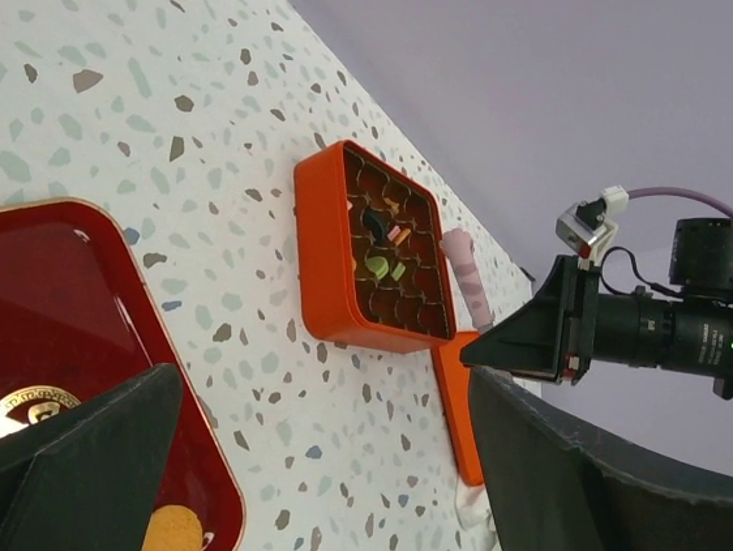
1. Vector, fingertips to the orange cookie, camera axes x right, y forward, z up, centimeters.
(-9.7, 15.0, -12.2)
